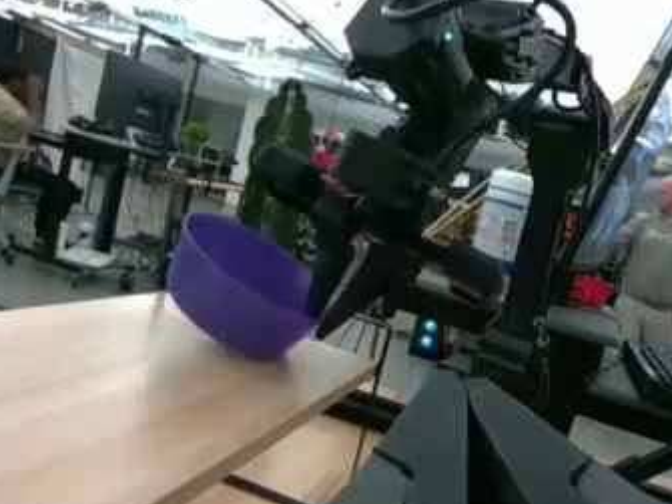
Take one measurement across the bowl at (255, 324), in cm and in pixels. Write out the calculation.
Physical size ≈ 10.3 cm
Edge pixels: (179, 244), (305, 334)
Size in pixels = √((305 − 179)² + (334 − 244)²) = 155 px
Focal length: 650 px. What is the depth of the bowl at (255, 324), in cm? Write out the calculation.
Distance = focal length × physical size / size in pixels = 650 × 10.3 / 155 = 43.2 cm
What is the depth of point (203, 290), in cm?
42.9
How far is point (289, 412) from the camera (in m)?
0.365
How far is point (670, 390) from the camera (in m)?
0.943
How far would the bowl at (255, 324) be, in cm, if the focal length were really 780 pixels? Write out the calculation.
Distance = focal length × physical size / size in pixels = 780 × 10.3 / 155 = 51.8 cm
